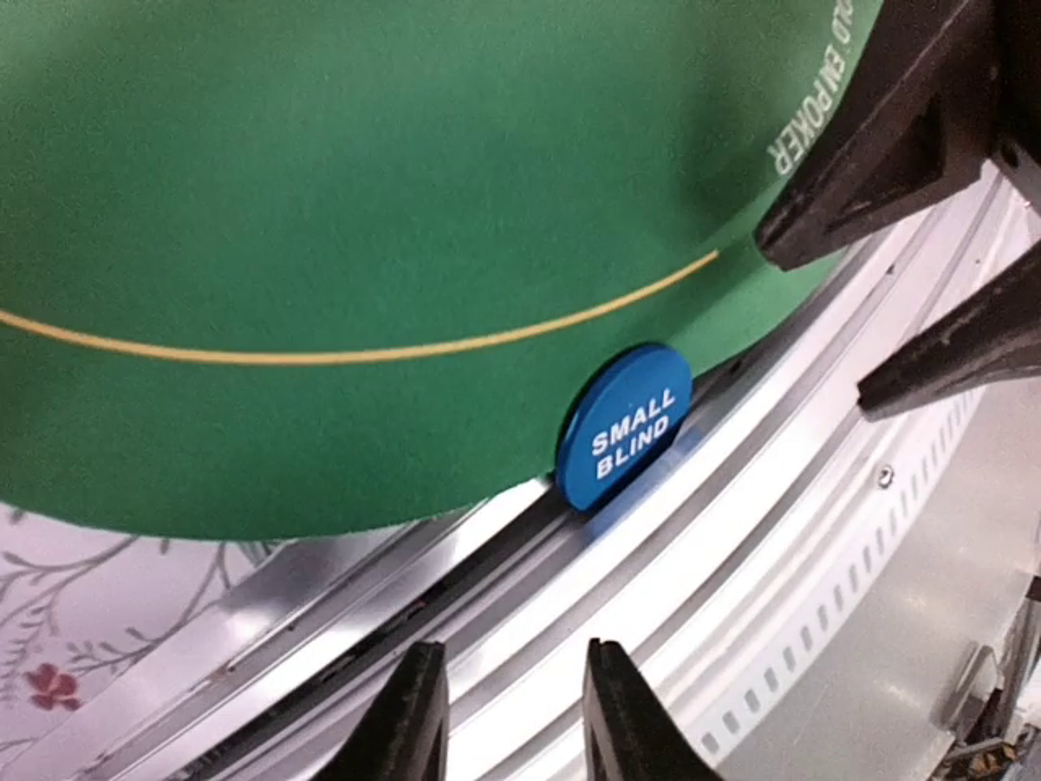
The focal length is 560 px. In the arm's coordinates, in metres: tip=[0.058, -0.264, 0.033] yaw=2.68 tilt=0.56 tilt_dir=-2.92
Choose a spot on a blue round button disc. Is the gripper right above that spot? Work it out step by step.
Blue round button disc: pixel (635, 405)
Where the gripper would land: (438, 569)
Error right in the image: about 0.046 m
Error up in the image: about 0.041 m
Image right, in the arm's axes = (cos(yaw), sin(yaw)) = (cos(2.68), sin(2.68)) = (-0.895, 0.445)
Image up, in the arm's axes = (-sin(yaw), cos(yaw)) = (-0.445, -0.895)
Move = error right * image right + error up * image up = 0.046 * (-0.895, 0.445) + 0.041 * (-0.445, -0.895) = (-0.059, -0.016) m
Goal = tip + move = (0.058, -0.264) + (-0.059, -0.016) = (-0.001, -0.280) m
Distance to move = sqrt((-0.059)^2 + (-0.016)^2) = 0.061 m
Lined up (within 0.02 m)? 0.061 >= 0.02, so no
